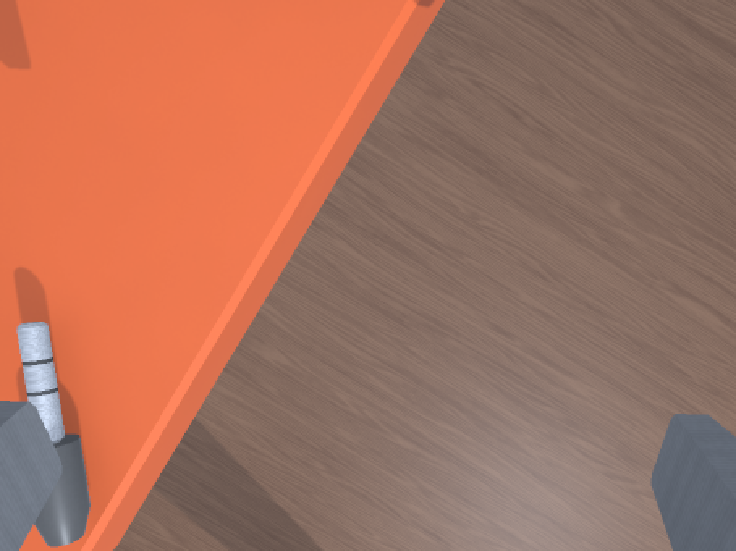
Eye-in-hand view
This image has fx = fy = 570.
Input: I'm aiming for the plug: left or right from here? Answer in a sentence.
Output: Compared with the jaws, the plug is off to the left.
Input: How far to the side of the end effector does the surface at x=38, y=189 lie? Answer in a sentence.
Output: The left-right offset of the surface at x=38, y=189 with respect to the end effector is 85 mm to the left.
Input: Out of the surface at x=7, y=199 and the surface at x=138, y=403, which is closer to the end effector? Answer in a sentence.
Output: Of the surface at x=7, y=199 and the surface at x=138, y=403, the manipulator's fingertips sit nearer to the surface at x=138, y=403.
Input: How far forward until the jaws are level with the plug? Answer in a sentence.
Output: Counting only the direction the gripper points, the plug is ahead of the jaw tips by 28 mm.
